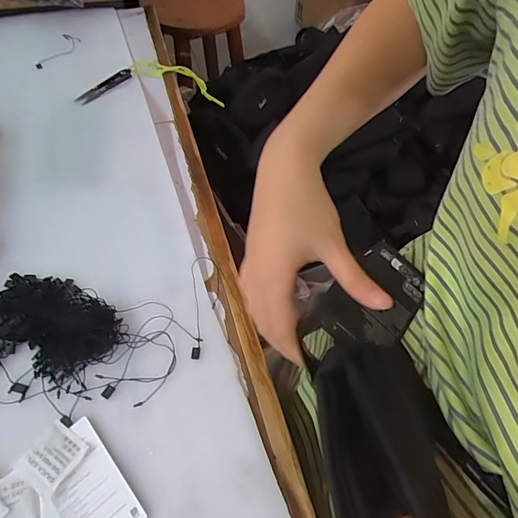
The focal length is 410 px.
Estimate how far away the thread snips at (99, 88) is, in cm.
56.6
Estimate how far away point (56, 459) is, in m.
0.298
